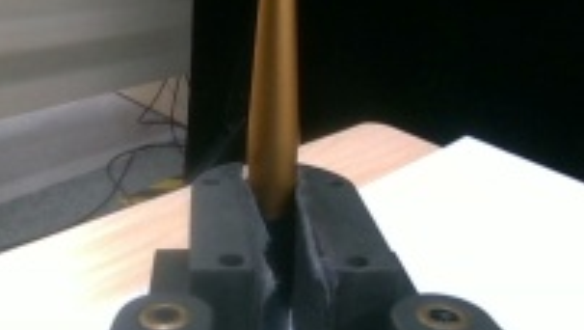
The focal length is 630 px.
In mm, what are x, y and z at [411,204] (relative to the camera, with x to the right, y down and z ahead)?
(90, 30, 496)

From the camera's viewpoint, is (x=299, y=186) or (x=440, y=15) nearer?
(x=299, y=186)

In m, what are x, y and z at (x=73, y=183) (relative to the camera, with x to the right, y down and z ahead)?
(-0.645, 0.055, 1.789)

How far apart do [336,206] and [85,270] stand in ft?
1.052

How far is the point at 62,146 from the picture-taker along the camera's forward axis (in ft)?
6.171

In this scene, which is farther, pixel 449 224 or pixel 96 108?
pixel 96 108

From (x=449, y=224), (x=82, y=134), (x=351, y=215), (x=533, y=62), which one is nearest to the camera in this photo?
(x=351, y=215)

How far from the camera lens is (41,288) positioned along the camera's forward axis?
35.7 cm

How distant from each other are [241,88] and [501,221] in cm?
110.9

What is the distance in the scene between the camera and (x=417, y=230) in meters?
0.464

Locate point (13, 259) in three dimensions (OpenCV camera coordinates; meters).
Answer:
(-0.176, 0.059, 0.377)

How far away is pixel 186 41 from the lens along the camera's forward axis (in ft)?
6.268

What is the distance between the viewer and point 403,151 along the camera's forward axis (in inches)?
24.74

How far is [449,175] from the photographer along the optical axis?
0.556 meters

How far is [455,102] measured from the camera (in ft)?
4.686

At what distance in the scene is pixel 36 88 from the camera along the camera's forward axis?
1.531 metres

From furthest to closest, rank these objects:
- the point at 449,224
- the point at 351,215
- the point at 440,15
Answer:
the point at 440,15 → the point at 449,224 → the point at 351,215

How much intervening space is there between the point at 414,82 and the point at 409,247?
1094mm

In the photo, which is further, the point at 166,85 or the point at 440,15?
the point at 166,85

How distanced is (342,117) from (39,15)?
801 mm

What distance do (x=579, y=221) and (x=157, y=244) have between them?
0.325m

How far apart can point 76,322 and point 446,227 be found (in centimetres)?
27.7

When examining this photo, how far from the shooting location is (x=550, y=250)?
1.535 ft
